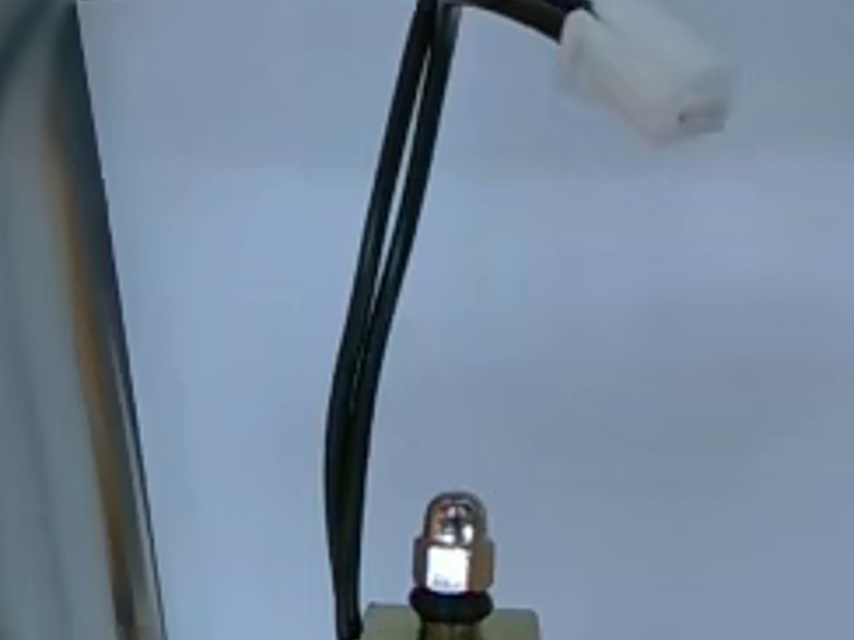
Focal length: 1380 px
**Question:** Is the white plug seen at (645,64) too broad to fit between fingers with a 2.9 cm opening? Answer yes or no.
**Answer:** no

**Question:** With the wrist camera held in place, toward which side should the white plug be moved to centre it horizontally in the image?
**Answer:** left

